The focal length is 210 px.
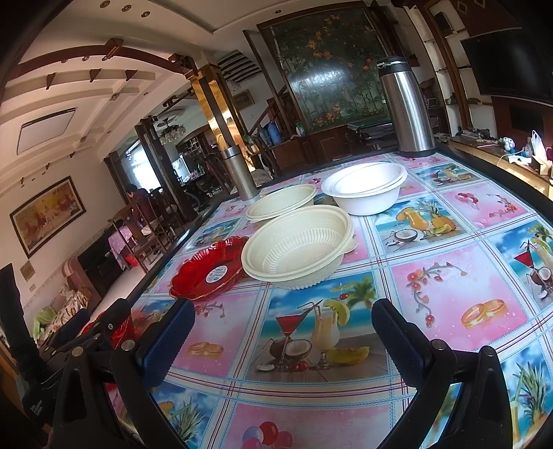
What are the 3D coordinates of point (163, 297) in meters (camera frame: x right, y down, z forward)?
(-0.227, 0.115, 0.352)

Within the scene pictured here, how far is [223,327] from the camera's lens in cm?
23.5

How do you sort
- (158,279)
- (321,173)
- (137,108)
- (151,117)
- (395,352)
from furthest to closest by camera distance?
(151,117) → (137,108) → (321,173) → (158,279) → (395,352)

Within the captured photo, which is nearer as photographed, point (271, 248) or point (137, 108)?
point (271, 248)

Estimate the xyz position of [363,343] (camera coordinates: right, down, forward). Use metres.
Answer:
(0.070, 0.090, 0.157)

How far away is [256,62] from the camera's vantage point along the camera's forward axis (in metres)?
3.743

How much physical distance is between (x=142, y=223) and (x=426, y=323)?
3056 mm

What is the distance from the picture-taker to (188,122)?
194.27 inches

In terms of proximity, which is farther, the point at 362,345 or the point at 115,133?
the point at 115,133

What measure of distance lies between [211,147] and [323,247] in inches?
227.23

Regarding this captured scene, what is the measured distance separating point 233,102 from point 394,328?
396.7 centimetres

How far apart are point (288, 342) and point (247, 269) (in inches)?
3.76

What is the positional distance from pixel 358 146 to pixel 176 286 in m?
2.556

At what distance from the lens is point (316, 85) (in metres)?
2.710

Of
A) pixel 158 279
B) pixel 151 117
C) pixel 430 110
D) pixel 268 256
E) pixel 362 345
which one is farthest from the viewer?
pixel 151 117

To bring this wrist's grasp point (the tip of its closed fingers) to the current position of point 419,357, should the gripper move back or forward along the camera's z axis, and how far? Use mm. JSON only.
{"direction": "back", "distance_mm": 74}

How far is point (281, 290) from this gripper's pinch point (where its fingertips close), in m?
0.135

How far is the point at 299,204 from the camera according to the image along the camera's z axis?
34.3cm

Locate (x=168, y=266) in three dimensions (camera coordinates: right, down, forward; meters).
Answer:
(-0.287, 0.072, 0.477)

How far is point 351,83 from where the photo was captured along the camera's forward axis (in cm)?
259.2

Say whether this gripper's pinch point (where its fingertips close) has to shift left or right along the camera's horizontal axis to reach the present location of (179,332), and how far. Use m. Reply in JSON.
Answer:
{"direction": "left", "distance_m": 0.049}

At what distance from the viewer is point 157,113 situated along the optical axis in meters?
3.312

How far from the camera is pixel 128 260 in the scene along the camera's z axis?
326.1 cm

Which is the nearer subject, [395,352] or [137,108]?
[395,352]

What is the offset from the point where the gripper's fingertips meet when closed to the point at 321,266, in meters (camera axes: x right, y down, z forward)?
(0.037, -0.009, 0.073)

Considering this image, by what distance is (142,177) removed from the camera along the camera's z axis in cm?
413.3

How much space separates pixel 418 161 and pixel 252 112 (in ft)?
18.499
